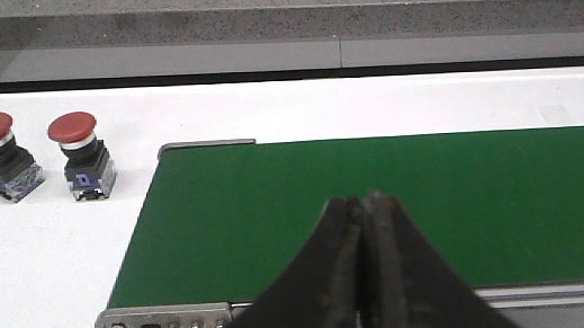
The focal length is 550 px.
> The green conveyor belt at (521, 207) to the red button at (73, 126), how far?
37.1 centimetres.
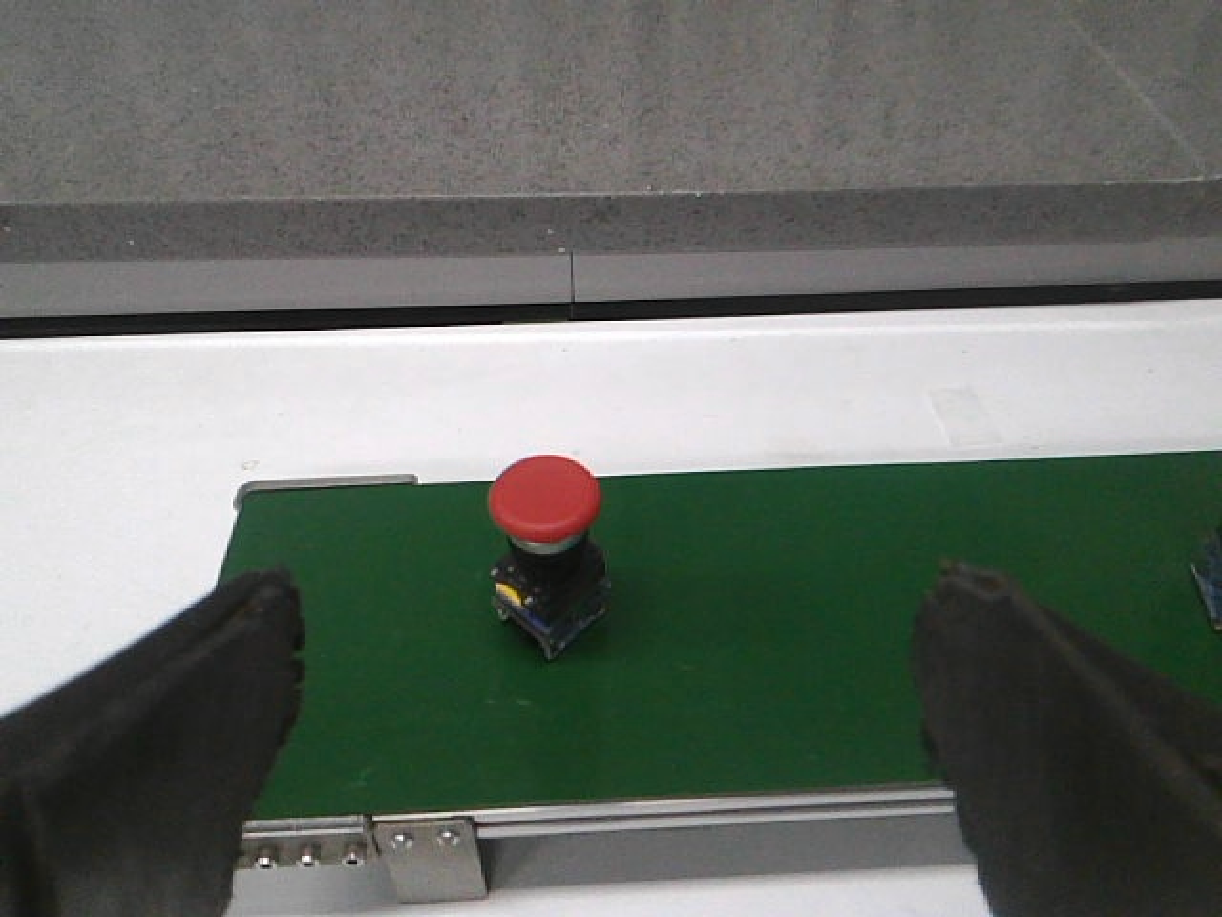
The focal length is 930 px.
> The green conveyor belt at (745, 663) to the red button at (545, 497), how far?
10.4 centimetres.
